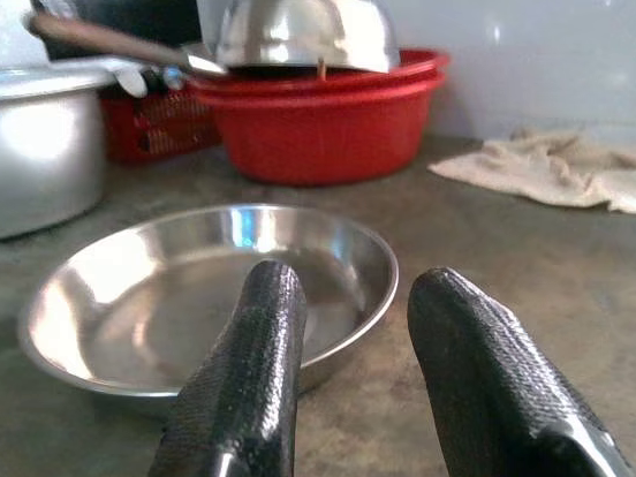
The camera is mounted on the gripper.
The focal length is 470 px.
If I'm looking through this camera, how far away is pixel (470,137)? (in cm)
59.1
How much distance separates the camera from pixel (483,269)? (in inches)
11.6
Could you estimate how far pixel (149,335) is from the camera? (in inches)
9.7
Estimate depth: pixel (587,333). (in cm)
23.1
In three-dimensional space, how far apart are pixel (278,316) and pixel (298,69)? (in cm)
37.2
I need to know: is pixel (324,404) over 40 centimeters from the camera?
no
